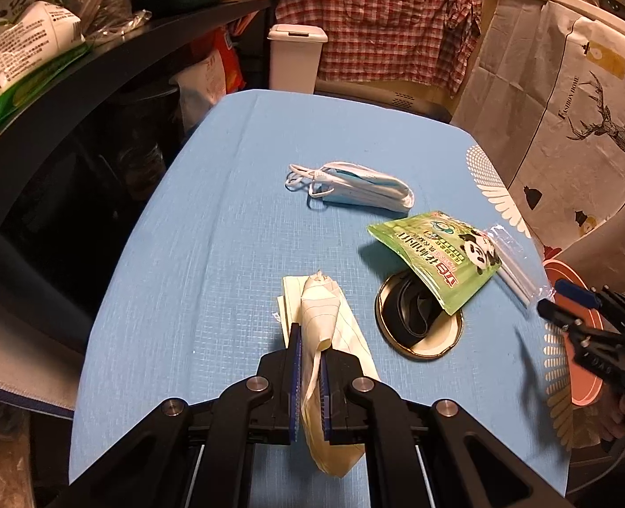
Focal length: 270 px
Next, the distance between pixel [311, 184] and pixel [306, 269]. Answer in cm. Around 8.8 cm.
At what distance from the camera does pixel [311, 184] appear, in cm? It's roughly 25.5 cm from the lens.
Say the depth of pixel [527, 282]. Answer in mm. I'd say 243 mm.
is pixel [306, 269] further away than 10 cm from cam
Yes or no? yes
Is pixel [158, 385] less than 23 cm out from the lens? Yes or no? yes
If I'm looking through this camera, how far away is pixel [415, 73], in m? 0.908 m from the camera.
